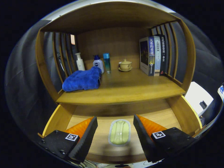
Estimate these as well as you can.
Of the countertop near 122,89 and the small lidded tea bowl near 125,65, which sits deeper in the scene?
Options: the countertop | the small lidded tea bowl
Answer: the small lidded tea bowl
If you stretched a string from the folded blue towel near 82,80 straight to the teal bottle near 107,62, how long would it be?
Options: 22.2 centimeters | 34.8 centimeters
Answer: 22.2 centimeters
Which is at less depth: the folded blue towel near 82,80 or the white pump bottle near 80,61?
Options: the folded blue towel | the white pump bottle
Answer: the folded blue towel
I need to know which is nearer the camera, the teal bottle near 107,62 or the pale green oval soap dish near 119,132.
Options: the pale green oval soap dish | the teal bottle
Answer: the pale green oval soap dish
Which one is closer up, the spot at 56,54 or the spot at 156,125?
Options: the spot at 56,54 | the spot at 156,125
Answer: the spot at 156,125
